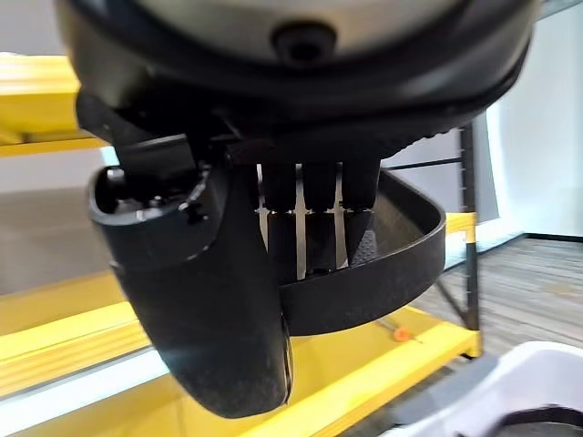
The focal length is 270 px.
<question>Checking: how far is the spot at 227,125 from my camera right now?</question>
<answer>roughly 59 millimetres</answer>
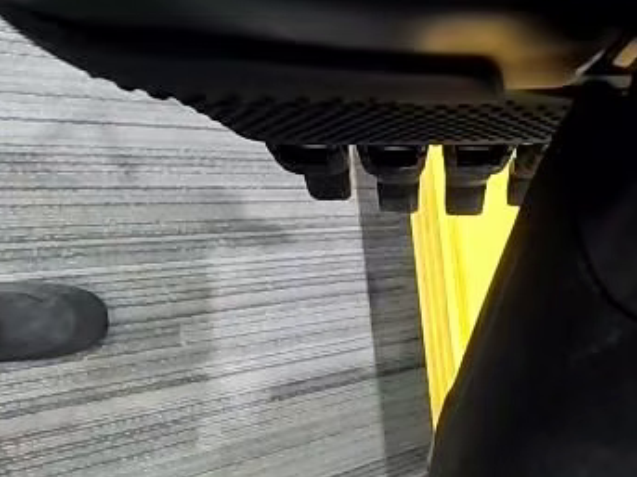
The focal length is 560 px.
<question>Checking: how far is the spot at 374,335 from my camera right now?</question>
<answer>roughly 678 millimetres</answer>
